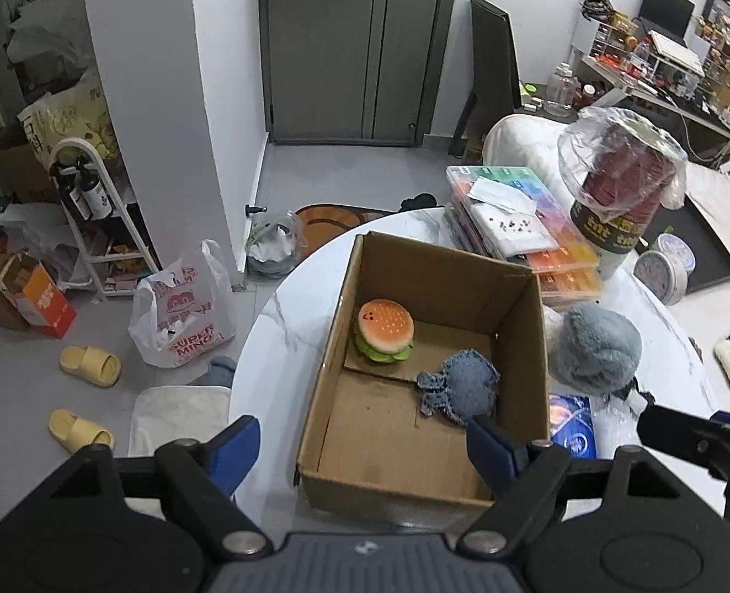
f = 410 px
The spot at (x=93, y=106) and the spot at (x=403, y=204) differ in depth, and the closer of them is the spot at (x=93, y=106).
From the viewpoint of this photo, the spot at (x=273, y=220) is 1.2 m away.
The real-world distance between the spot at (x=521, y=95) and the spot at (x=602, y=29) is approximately 0.6 m.
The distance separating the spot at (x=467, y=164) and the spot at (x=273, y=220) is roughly 0.9 m.
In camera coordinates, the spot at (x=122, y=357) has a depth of 1.1 m.
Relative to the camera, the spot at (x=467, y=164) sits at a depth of 1.7 m.
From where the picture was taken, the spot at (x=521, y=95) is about 1.4 m away.
